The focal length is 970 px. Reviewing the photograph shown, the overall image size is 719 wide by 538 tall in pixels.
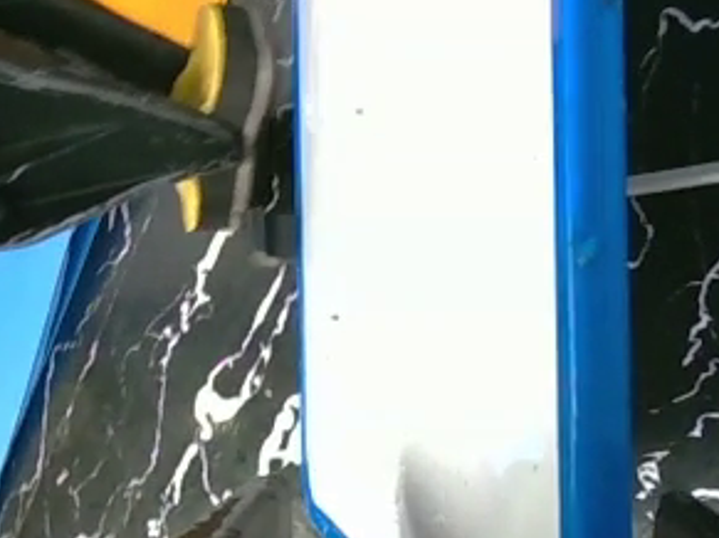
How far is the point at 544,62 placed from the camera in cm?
9.3

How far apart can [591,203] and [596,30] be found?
0.053ft

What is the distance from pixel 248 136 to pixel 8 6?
7.5 centimetres

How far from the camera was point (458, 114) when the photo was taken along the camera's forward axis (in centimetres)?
12.4

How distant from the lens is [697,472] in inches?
8.65

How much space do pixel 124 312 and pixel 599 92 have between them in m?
0.332

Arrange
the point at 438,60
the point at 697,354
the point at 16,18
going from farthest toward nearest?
1. the point at 16,18
2. the point at 697,354
3. the point at 438,60

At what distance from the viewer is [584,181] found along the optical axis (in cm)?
8.4

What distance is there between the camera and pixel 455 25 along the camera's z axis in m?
0.126

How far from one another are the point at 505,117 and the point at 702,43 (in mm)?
146

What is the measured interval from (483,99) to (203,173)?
0.693ft

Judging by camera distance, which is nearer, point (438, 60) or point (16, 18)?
point (438, 60)

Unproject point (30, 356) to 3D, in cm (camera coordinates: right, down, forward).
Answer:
(-14.1, 3.9, 43.6)

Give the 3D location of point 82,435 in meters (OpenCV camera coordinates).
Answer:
(-0.115, 0.070, 0.414)

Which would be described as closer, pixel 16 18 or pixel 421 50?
pixel 421 50

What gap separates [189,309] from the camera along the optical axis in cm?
36.6

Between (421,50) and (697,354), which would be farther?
(697,354)

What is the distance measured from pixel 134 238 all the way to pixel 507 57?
307 millimetres

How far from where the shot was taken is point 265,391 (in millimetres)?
333

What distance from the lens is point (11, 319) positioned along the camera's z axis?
17.62 inches

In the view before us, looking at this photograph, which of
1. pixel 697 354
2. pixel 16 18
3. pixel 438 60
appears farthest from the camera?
pixel 16 18

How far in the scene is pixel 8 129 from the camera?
0.288 metres

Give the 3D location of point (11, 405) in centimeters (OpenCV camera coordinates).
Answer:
(-15.5, 6.2, 44.9)
